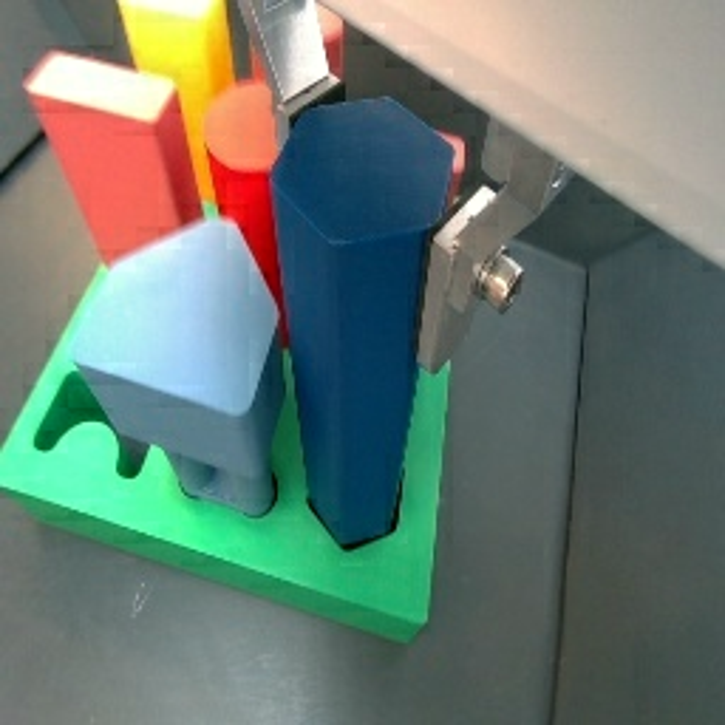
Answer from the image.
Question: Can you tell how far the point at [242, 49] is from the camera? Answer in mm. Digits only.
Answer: 405

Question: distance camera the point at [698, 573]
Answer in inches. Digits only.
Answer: 8.7

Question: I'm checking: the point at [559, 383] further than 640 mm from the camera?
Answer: No

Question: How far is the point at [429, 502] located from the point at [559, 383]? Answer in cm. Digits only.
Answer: 15.6

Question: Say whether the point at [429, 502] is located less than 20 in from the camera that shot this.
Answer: Yes

